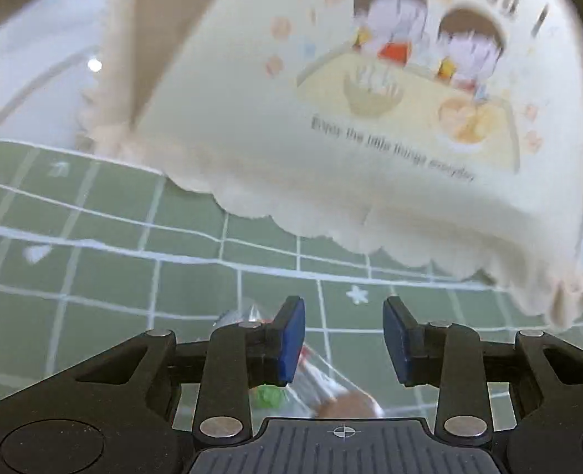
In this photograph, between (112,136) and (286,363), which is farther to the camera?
(112,136)

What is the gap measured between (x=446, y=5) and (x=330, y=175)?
14.5 centimetres

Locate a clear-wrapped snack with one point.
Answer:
[314,384]

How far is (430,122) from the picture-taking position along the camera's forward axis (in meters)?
0.250

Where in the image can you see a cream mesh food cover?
(369, 89)

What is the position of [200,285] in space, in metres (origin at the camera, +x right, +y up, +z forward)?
(-0.051, -0.027, 0.225)

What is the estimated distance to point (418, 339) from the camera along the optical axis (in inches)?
4.00

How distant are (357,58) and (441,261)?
149 mm

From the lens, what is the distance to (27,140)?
0.251m

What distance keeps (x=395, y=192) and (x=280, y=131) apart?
83mm

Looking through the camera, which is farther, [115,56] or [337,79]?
[115,56]

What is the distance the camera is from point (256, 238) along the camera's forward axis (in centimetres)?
25.8

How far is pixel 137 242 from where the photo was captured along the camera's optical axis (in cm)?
23.0

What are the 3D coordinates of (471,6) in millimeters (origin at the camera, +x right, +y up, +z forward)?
(123, 162, 240)

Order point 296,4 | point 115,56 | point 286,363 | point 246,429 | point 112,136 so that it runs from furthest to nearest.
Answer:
1. point 115,56
2. point 112,136
3. point 296,4
4. point 286,363
5. point 246,429

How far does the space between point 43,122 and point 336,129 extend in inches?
8.67

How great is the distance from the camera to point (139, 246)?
229mm

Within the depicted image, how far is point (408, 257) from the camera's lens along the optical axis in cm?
27.4

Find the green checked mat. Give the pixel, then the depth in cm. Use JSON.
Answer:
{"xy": [65, 256], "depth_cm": 20.8}

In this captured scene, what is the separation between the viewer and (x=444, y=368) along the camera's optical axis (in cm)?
7.9
